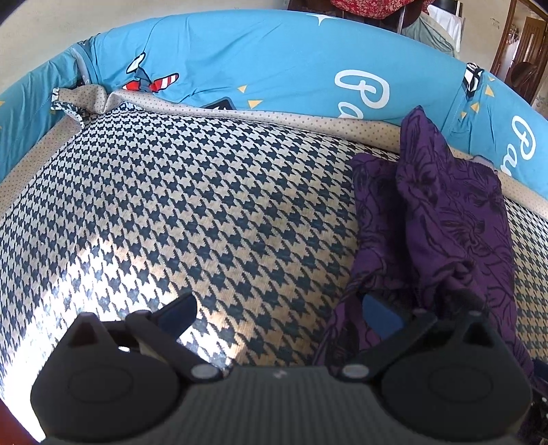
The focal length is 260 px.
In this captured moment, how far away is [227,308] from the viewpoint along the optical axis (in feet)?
0.681

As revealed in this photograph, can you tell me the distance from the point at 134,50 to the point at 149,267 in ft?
1.378

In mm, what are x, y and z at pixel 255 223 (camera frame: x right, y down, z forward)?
(-25, -13, 258)

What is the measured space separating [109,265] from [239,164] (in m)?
0.190

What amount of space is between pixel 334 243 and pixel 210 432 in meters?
0.224

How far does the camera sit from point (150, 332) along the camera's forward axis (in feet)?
0.251

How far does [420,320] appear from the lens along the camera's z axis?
0.084 m

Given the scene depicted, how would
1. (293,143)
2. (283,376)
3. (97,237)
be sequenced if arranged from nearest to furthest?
(283,376) → (97,237) → (293,143)

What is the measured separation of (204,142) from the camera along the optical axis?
1.059 feet

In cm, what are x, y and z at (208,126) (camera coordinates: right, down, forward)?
(-10.7, -16.3, 34.7)

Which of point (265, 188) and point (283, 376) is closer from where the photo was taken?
point (283, 376)

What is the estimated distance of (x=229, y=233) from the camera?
0.249 meters

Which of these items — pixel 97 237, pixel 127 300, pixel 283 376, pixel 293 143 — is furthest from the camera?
pixel 293 143

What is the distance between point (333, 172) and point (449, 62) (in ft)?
0.913

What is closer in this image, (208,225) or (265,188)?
(208,225)

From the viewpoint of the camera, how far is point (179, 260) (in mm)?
229

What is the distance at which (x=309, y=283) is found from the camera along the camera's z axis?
0.745ft

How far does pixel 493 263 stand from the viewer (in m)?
0.198

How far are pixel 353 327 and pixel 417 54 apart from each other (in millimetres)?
382

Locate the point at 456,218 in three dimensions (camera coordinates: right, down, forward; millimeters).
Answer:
(190, -19, 226)

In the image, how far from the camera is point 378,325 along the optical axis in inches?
4.41

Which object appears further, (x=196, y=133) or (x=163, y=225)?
(x=196, y=133)

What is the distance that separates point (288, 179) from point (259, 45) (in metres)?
0.225
